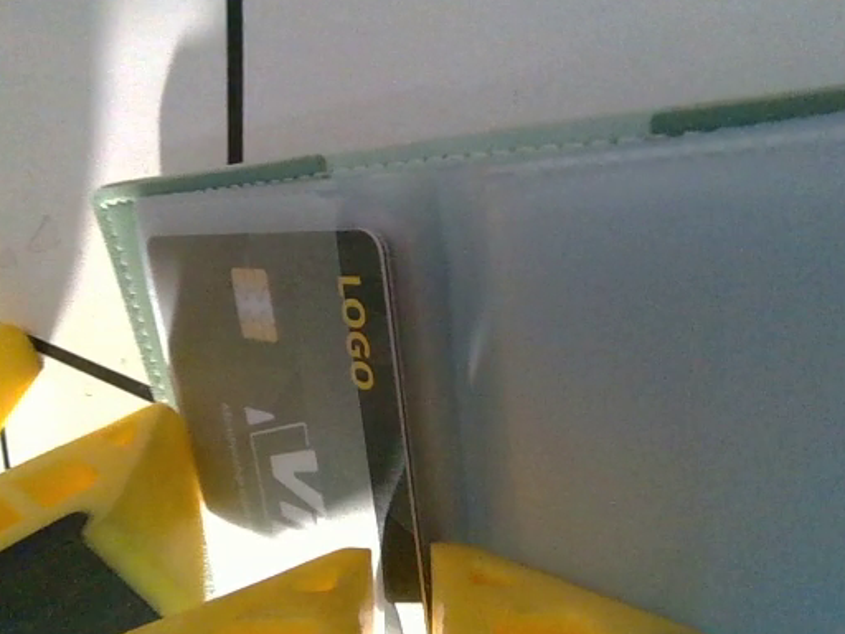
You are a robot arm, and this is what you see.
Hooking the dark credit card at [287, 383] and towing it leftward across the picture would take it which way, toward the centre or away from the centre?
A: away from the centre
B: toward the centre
A

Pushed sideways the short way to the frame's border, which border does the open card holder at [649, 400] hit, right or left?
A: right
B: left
A

